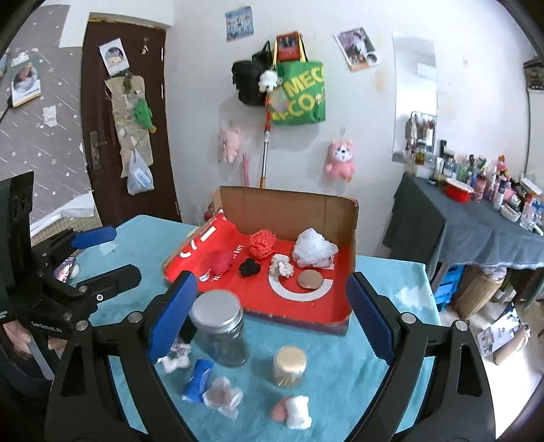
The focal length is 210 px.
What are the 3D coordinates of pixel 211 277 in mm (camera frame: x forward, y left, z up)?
(431, 126, -131)

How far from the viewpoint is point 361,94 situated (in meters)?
1.015

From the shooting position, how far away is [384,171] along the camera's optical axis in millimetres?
1176

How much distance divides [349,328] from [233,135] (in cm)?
132.8

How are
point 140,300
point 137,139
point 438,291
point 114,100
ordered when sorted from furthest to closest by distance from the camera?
1. point 137,139
2. point 114,100
3. point 438,291
4. point 140,300

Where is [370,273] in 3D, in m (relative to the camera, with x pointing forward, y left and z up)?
(0.430, -0.230, -0.129)

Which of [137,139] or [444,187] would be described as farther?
[137,139]

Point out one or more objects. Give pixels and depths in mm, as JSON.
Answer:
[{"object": "box", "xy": [289, 211], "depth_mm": 515}, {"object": "silver-lidded jar", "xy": [221, 330], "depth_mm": 199}, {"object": "pouf", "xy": [315, 250], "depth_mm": 430}, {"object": "scrunchie", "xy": [282, 267], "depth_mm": 401}, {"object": "blue roll", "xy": [197, 381], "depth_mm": 214}, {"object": "small gold-lidded jar", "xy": [289, 366], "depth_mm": 194}]

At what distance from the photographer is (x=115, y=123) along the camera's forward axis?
3.428 feet

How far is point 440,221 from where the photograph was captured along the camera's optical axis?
0.587 metres

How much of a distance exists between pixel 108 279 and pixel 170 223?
60.6cm

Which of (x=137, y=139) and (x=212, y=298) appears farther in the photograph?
(x=137, y=139)

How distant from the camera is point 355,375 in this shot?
22.6 centimetres

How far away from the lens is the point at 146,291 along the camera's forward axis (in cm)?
38.3

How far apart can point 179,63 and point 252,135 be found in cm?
94.8

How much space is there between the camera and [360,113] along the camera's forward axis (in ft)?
3.518

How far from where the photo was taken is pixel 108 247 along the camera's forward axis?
0.521 metres

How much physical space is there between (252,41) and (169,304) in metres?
1.566
